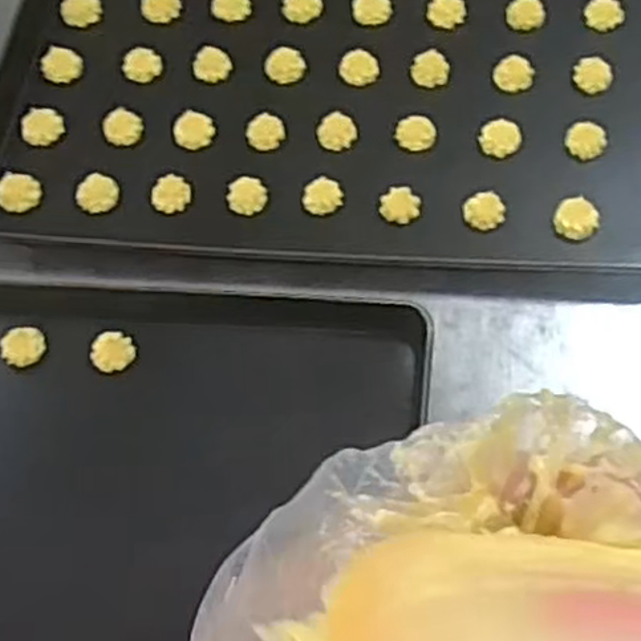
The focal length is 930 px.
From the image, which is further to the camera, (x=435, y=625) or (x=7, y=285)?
(x=7, y=285)

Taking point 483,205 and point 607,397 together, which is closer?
point 607,397

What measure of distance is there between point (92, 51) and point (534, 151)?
16.72 inches

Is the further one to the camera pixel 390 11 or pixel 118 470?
pixel 390 11

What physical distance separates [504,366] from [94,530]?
33.1 cm

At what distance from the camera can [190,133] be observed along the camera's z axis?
84.1 centimetres

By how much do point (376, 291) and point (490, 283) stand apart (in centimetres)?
9.2

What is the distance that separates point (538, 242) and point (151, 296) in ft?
1.039

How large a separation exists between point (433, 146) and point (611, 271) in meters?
0.191

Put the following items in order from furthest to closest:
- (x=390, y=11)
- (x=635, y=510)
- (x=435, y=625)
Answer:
(x=390, y=11), (x=635, y=510), (x=435, y=625)

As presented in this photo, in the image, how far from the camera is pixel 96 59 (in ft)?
2.976

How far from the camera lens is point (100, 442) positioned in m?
0.730

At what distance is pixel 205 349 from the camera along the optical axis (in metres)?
0.746

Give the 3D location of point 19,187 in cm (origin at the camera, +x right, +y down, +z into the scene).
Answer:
(-25.6, -11.2, 84.0)

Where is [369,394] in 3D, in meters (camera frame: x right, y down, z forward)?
(0.037, 0.056, 0.694)

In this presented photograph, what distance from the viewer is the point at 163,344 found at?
75.3cm

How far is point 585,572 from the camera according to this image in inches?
7.64

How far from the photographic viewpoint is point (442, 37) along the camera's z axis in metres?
0.861

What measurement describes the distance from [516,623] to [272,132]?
2.277 ft

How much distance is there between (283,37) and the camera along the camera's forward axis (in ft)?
2.923

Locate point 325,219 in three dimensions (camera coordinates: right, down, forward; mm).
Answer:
(6, -83, 784)

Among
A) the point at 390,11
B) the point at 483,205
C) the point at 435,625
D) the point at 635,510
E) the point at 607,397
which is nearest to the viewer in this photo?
the point at 435,625

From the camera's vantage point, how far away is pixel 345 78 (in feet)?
2.802
